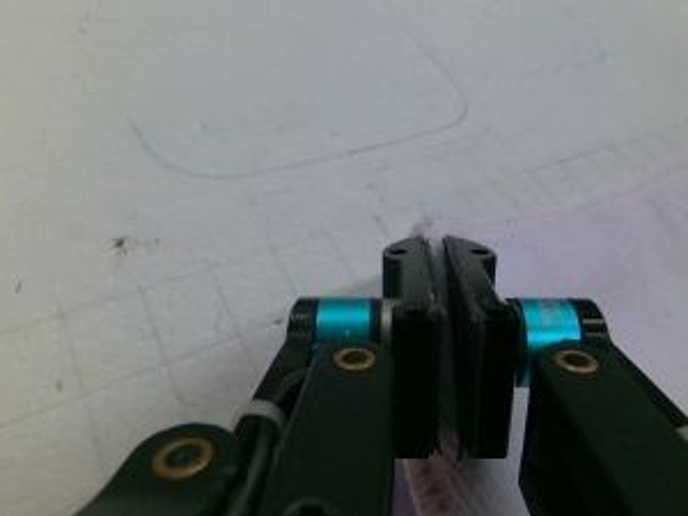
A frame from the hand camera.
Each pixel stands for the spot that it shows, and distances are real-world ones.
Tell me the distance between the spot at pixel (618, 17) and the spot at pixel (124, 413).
380 millimeters.

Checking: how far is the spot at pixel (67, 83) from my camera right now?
190 millimeters.

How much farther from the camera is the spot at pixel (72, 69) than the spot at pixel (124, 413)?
69 millimeters.

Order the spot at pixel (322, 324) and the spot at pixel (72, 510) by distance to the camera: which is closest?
The spot at pixel (322, 324).

